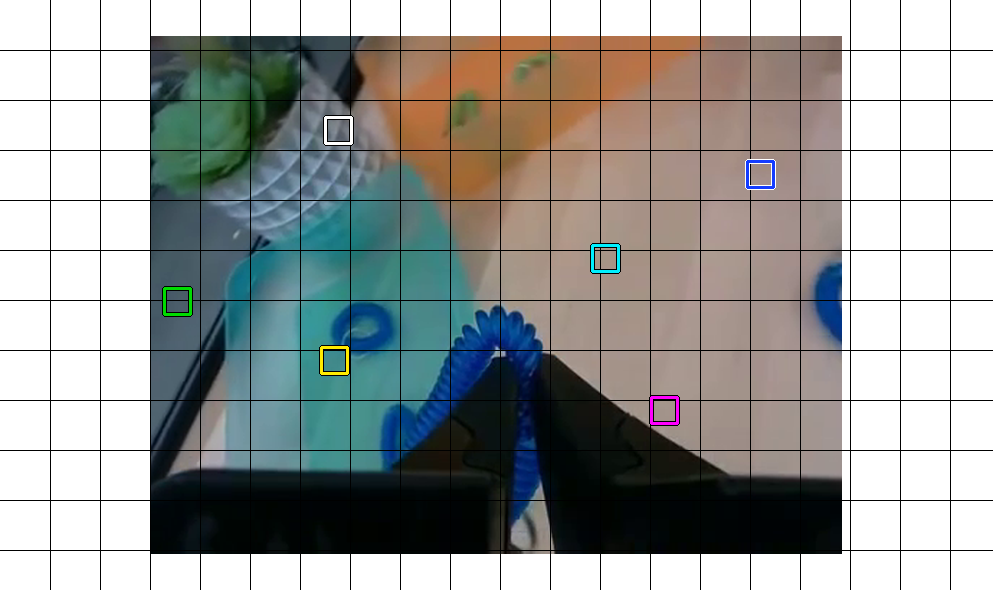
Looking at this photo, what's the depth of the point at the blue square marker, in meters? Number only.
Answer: 0.303
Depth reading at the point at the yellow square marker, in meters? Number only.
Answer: 0.373
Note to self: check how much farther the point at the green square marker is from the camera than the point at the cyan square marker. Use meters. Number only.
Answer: 1.550
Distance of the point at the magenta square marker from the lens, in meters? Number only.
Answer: 0.267
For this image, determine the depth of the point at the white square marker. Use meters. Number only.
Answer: 0.348
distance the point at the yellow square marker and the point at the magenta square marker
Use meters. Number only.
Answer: 0.251
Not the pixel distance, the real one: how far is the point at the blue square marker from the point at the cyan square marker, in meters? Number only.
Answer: 0.107
